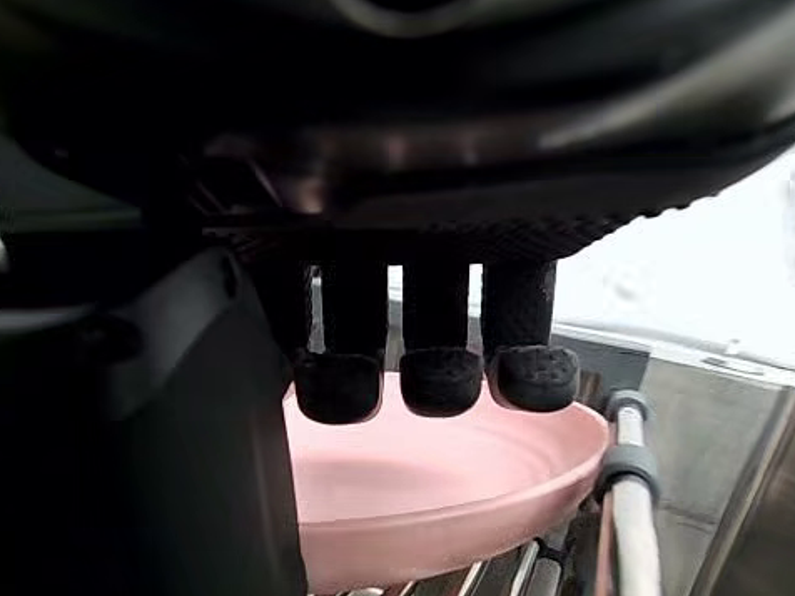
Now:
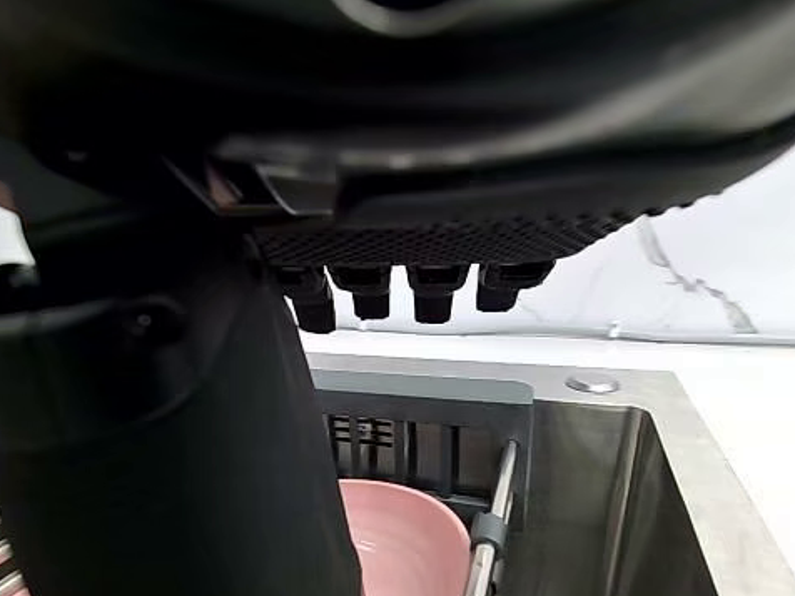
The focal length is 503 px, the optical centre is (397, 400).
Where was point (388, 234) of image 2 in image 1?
on the gripper
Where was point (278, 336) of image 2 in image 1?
on the gripper
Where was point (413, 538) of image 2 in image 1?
[541, 449]
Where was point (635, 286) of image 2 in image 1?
[760, 305]
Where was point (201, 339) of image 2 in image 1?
on the gripper
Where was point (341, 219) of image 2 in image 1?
on the gripper
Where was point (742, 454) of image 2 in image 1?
out of view
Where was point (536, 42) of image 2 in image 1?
on the gripper
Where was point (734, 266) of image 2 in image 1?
out of view
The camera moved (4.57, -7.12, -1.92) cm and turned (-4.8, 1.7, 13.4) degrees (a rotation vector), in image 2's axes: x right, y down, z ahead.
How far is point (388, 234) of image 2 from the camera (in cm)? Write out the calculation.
In image 1: it moves with the camera, so can't triangulate
Depth by eye ≈ 7.0 cm
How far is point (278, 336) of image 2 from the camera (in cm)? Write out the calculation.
In image 1: it moves with the camera, so can't triangulate
Depth by eye ≈ 6.6 cm
